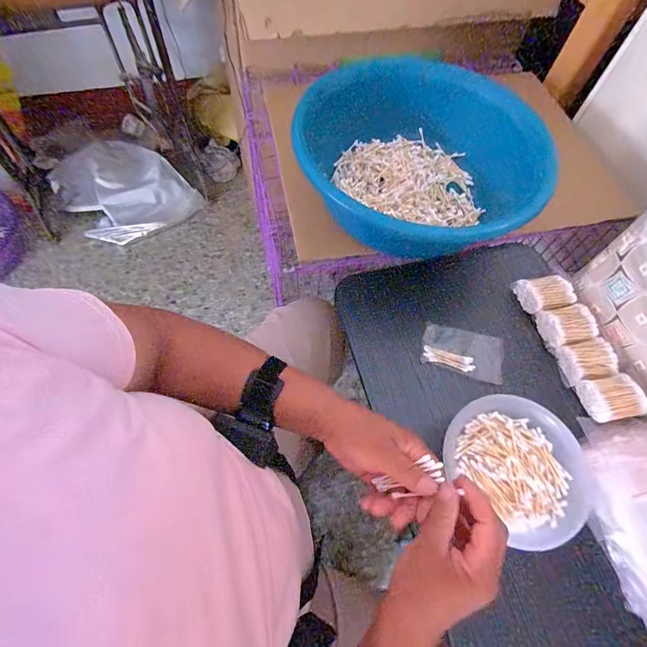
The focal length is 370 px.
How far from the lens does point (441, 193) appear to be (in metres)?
0.697

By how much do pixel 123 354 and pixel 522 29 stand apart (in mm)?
1156

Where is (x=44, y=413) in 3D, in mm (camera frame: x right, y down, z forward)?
(-150, 48, 202)

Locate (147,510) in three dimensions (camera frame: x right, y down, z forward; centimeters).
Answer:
(-10.8, 11.4, 23.0)

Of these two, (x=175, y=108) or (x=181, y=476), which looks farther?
(x=175, y=108)

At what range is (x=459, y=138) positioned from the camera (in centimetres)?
71.8

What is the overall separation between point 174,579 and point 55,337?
167 millimetres

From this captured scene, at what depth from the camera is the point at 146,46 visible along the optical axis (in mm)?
1069

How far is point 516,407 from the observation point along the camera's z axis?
48.6 cm

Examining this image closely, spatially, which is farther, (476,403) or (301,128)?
(301,128)

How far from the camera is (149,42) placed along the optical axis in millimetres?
1053

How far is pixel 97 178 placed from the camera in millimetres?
1189

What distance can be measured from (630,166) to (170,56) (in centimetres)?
124.0

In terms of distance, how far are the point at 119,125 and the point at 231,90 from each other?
0.397m

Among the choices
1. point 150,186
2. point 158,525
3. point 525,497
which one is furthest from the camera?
point 150,186

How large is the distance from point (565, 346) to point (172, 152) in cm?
130.3

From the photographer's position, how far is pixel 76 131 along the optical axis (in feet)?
4.161

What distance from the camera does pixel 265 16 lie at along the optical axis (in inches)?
31.09

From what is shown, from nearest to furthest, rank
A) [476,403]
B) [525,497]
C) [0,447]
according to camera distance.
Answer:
[0,447] < [525,497] < [476,403]

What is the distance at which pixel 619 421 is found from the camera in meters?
0.526

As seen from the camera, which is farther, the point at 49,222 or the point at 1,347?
the point at 49,222

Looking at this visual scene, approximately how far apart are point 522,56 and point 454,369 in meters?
0.896

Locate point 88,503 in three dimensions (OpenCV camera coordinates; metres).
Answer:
(-0.127, 0.097, 0.202)
